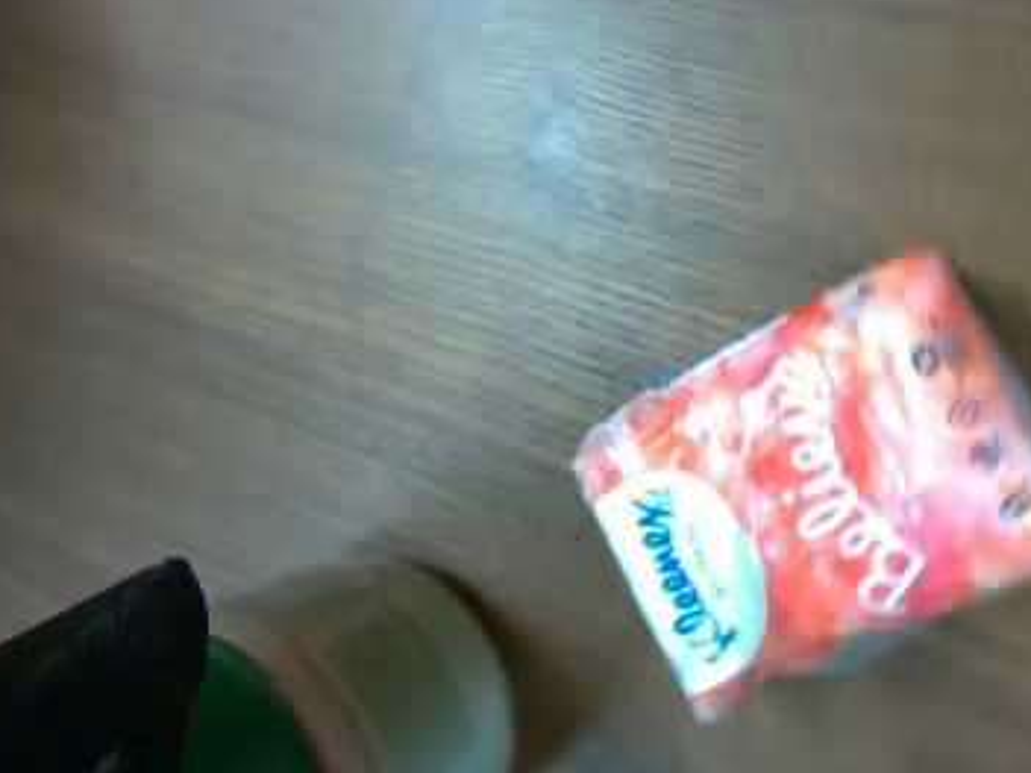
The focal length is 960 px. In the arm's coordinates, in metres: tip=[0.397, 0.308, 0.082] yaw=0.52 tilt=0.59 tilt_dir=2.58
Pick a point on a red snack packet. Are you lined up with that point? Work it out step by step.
Red snack packet: pixel (835, 474)
Spot straight below the gripper: (777, 516)
Gap right in the picture ≈ 0.009 m
Gap up in the picture ≈ 0.006 m
Picture right, in the arm's axes = (cos(yaw), sin(yaw)) = (cos(0.52), sin(0.52)) = (0.868, 0.497)
Picture up, in the arm's axes = (-sin(yaw), cos(yaw)) = (-0.497, 0.868)
Move = gap right × picture right + gap up × picture up = 0.009 × (0.868, 0.497) + 0.006 × (-0.497, 0.868) = (0.005, 0.010) m
New position = tip + move = (0.397, 0.308) + (0.005, 0.010) = (0.402, 0.318) m
Distance to move = √(0.005² + 0.010²) = 0.011 m
Lined up (within 0.02 m)? 0.011 < 0.02, so yes
